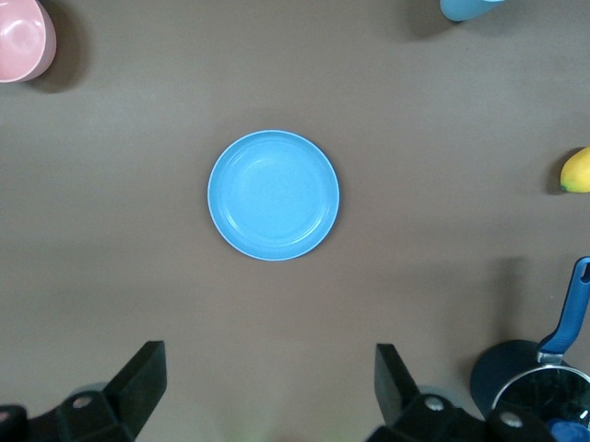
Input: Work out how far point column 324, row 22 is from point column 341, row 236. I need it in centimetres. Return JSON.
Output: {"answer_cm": 32.0}
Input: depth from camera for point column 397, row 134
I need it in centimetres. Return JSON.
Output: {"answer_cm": 54.3}
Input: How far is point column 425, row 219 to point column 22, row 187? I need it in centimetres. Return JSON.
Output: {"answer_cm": 65.2}
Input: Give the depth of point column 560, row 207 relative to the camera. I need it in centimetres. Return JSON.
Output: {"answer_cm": 56.0}
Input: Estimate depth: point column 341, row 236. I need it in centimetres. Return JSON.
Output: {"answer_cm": 57.7}
